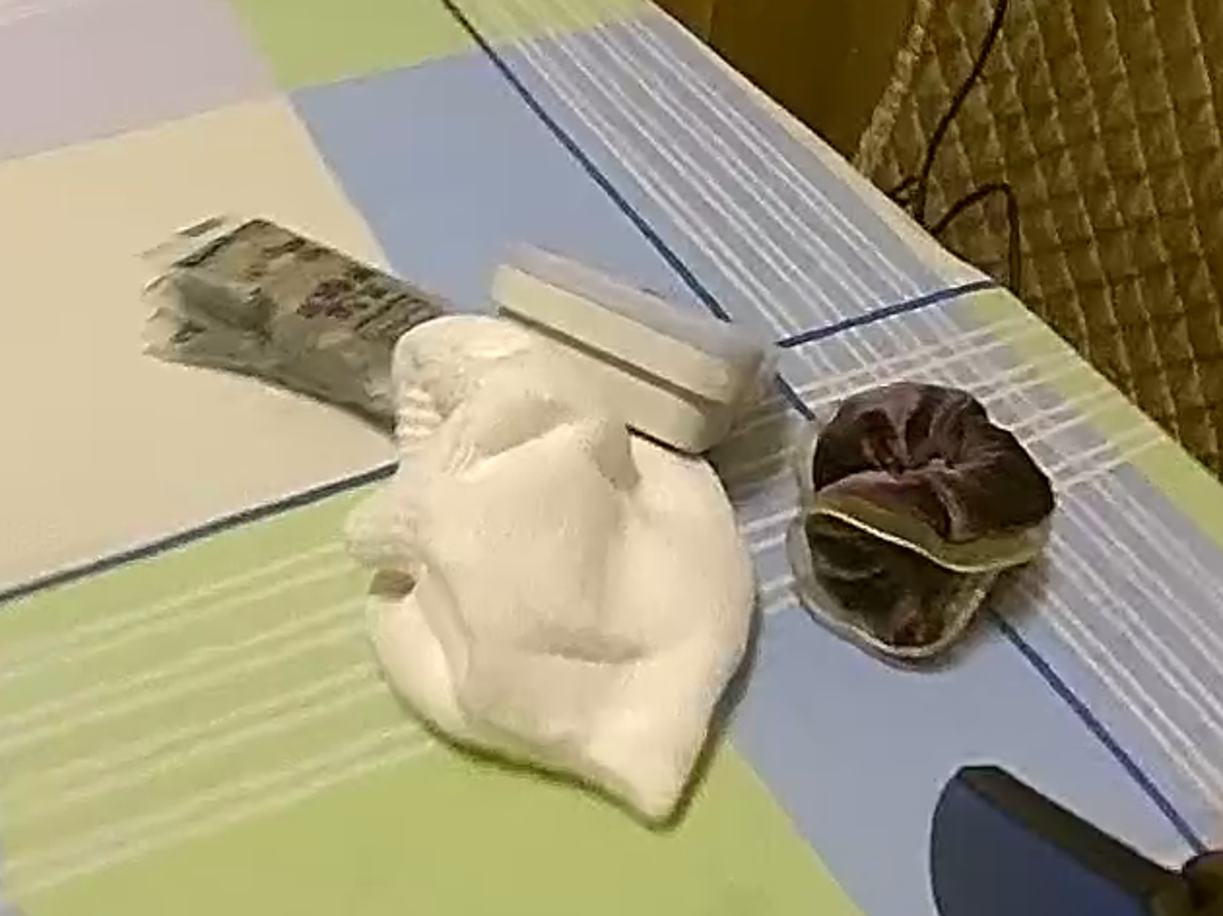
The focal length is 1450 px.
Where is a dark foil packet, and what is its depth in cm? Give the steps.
Pixel: (278, 307)
Opposite edges: (266, 384), (312, 240)
Apparent size = √((312 − 266)² + (384 − 240)²) = 151 px
True size ≈ 3.9 cm
Distance = focal length × true size ÷ apparent size = 1450 × 3.9 ÷ 151 = 37.5 cm
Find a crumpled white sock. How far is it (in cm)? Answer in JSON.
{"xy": [565, 567], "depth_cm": 28.1}
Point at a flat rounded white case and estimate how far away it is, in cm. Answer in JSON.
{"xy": [633, 336], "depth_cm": 31.5}
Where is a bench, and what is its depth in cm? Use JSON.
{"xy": [113, 202], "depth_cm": 42.8}
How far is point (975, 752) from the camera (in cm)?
29.5
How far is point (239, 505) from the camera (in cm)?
34.2
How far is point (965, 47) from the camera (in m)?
0.884
